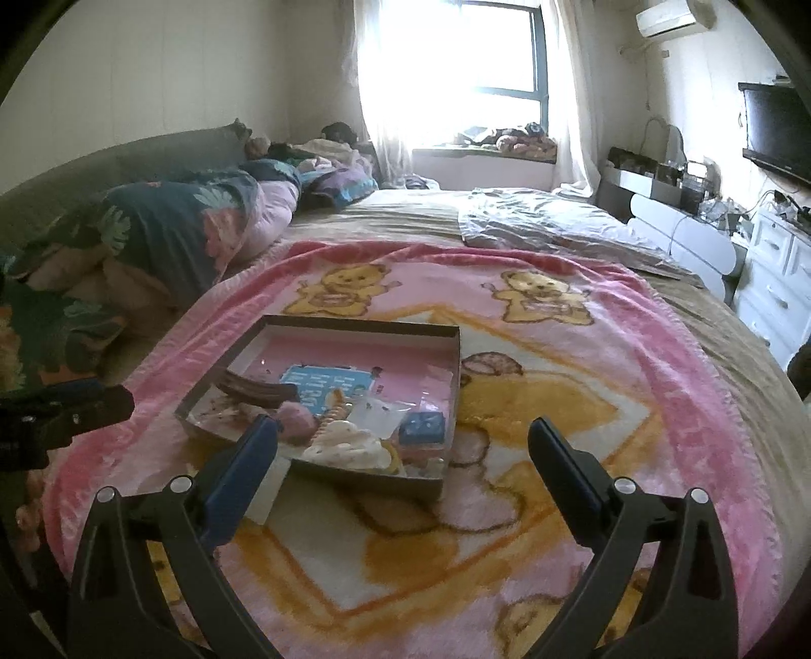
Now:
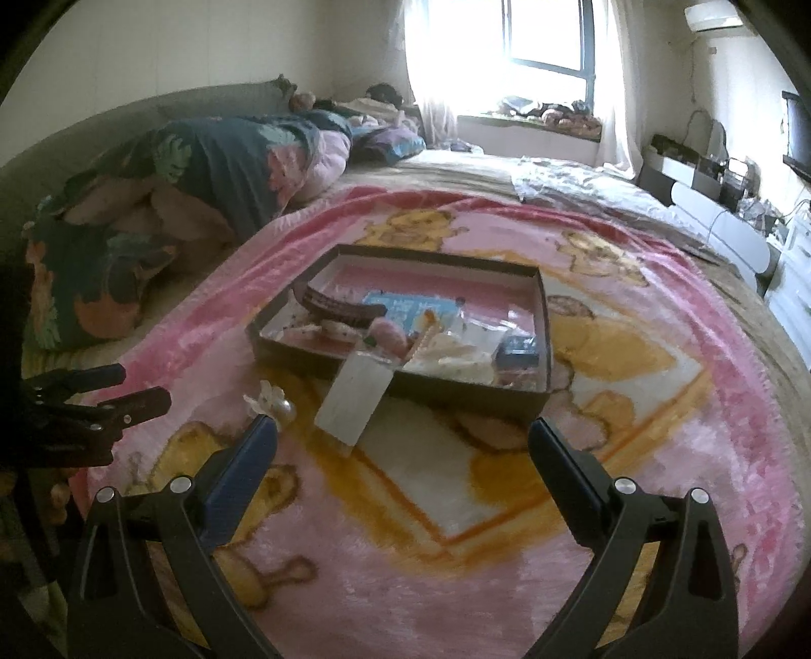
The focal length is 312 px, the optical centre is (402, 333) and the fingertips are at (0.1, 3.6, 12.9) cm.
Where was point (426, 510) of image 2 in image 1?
[322, 586]
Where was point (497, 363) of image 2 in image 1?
[399, 443]
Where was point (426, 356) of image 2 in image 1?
[325, 442]
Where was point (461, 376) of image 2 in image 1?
[353, 465]
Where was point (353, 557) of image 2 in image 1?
[261, 620]
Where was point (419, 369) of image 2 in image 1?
[315, 457]
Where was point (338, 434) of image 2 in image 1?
[249, 515]
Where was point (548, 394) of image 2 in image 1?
[442, 480]
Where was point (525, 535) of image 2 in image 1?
[415, 614]
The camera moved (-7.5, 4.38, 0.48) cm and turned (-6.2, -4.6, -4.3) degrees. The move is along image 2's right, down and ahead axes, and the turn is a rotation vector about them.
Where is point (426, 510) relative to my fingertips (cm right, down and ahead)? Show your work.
Same point in image 1: (322, 586)
Lens distortion: too large to triangulate
Estimated depth ~ 18.9 cm
Right of the camera ~ 1.7 cm
Down from the camera ~ 12.2 cm
Offset = (right, down, depth) - fingertips = (1.7, 12.2, 18.9) - (0.1, 3.6, 12.9) = (1.6, 8.6, 6.0) cm
Would the fingertips close on that exact spot? no
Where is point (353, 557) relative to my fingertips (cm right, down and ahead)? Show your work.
Same point in image 1: (261, 620)
Lens distortion: too large to triangulate
Estimated depth ~ 16.1 cm
Right of the camera ~ -3.1 cm
Down from the camera ~ 14.4 cm
Offset = (right, down, depth) - fingertips = (-3.1, 14.4, 16.1) - (0.1, 3.6, 12.9) = (-3.2, 10.8, 3.2) cm
Would the fingertips close on that exact spot? no
